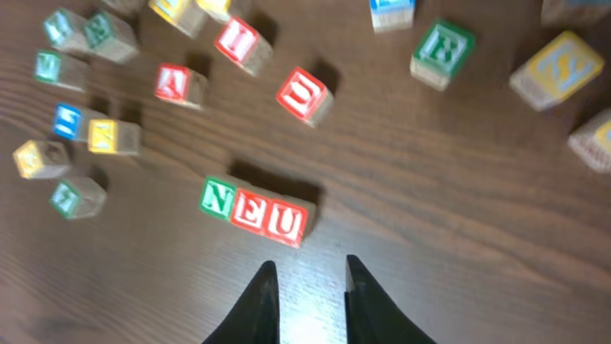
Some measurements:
If the green block @ (446, 47) tows the red-lettered wooden cube @ (304, 96) behind it, which way is the pair heading in the image, right or left?
Right.
Suppose someone mistakenly exchanged the positions of the red-lettered wooden cube @ (304, 96) and the green block @ (446, 47). Would the green block @ (446, 47) end up on the right or left of the red-lettered wooden cube @ (304, 96) from this camera's view?
Left.
